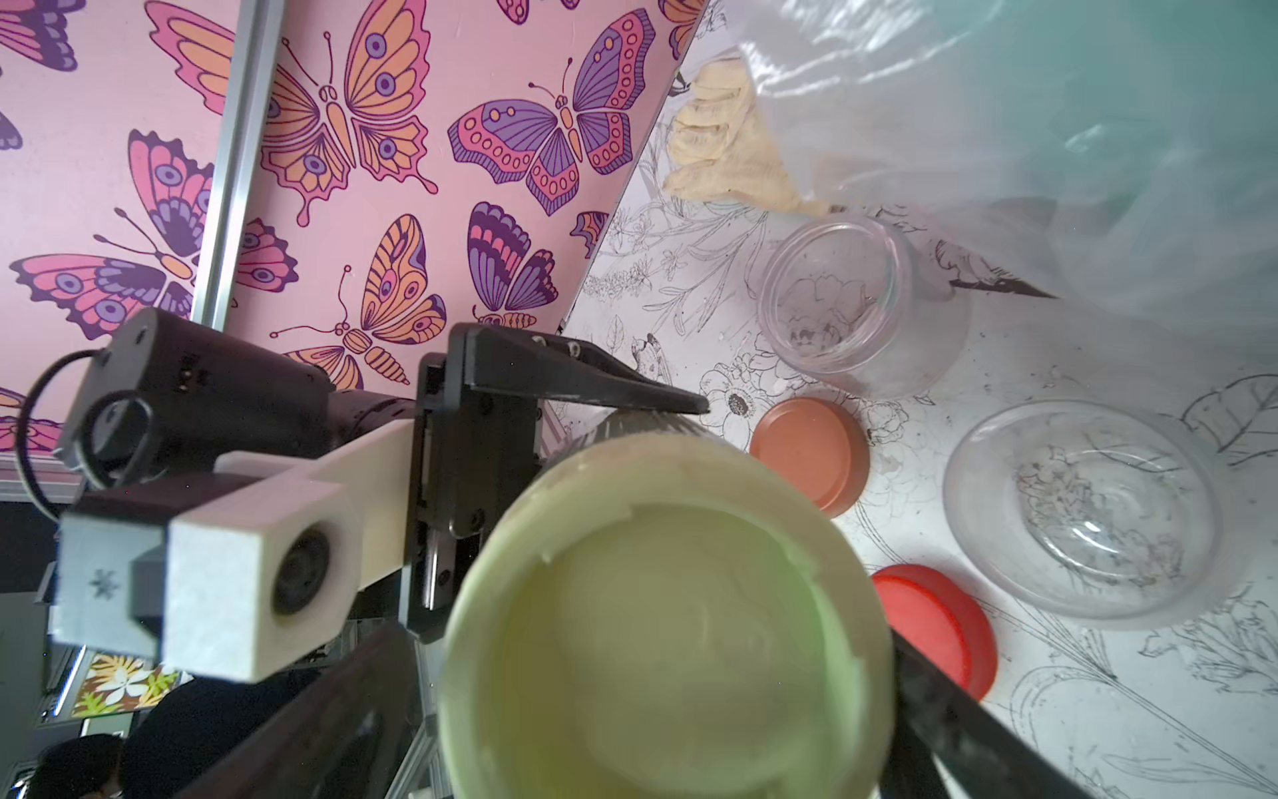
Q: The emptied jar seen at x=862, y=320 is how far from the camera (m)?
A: Estimated at 0.219m.
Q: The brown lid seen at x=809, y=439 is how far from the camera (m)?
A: Estimated at 0.319m.
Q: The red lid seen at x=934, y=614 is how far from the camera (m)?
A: Estimated at 0.237m.
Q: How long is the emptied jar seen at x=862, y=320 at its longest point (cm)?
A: Approximately 13.1cm.
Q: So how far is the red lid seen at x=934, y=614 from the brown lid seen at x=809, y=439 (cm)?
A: My estimate is 11.8cm.
